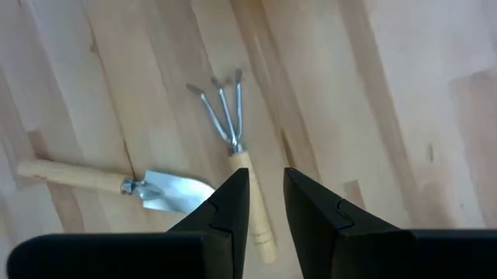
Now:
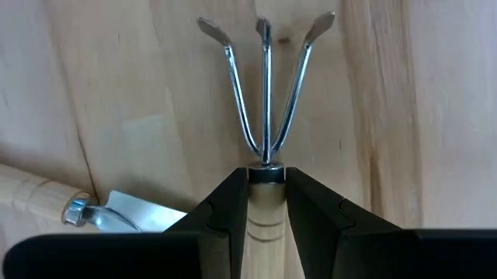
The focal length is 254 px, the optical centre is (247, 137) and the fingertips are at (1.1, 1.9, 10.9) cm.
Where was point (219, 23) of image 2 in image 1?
[196, 84]
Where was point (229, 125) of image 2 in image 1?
[207, 128]
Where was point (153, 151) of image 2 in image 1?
[167, 147]
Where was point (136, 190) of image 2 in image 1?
[159, 169]
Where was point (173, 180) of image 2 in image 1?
[179, 162]
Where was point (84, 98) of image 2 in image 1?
[127, 123]
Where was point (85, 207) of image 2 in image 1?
[132, 183]
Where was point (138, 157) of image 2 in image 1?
[159, 151]
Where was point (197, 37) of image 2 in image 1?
[186, 92]
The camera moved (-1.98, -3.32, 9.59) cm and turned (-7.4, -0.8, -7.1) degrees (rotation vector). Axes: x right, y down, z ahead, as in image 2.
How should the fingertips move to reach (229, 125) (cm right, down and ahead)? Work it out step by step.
In image 1: (207, 128)
Lens distortion: small
With the camera's turn undone = (207, 128) rotated by (7.4, 0.8, 7.1) degrees = (214, 90)
Parallax in y = 90 - 125 = -35 px
Pixels from centre = 90 - 137 = -47 px
Depth = (focal length * move down - pixels from centre * move ahead) / parallax = (254 * (-3.32) - (-47) * 9.59) / (-35) = (-843.28 - (-450.73)) / (-35) = -392.55 / (-35) = 11.2 cm
Right of the camera = (x - centre x) * depth / focal length = (229 - 247) * 11.2 / 254 = -0.8 cm
Down from the camera = (y - centre y) * depth / focal length = (125 - 137) * 11.2 / 254 = -0.5 cm
From the fingertips = (right, down, depth) - fingertips = (-0.8, -0.5, 11.2) - (1.1, 1.9, 10.9) = (-1.9, -2.4, 0.3) cm
Between the fingers? no
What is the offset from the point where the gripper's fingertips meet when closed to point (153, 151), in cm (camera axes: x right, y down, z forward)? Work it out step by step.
In image 1: (167, 147)
Lens distortion: small
With the camera's turn undone = (167, 147) rotated by (7.4, 0.8, 7.1) degrees = (172, 104)
Parallax in y = 104 - 151 = -47 px
Pixels from centre = 104 - 137 = -33 px
Depth = (focal length * move down - pixels from centre * move ahead) / parallax = (254 * (-3.32) - (-33) * 9.59) / (-47) = (-843.28 - (-316.47)) / (-47) = -526.81 / (-47) = 11.2 cm
Right of the camera = (x - centre x) * depth / focal length = (153 - 247) * 11.2 / 254 = -4.1 cm
Down from the camera = (y - centre y) * depth / focal length = (151 - 137) * 11.2 / 254 = 0.6 cm
From the fingertips = (right, down, depth) - fingertips = (-4.1, 0.6, 11.2) - (1.1, 1.9, 10.9) = (-5.2, -1.3, 0.3) cm
Between the fingers? no
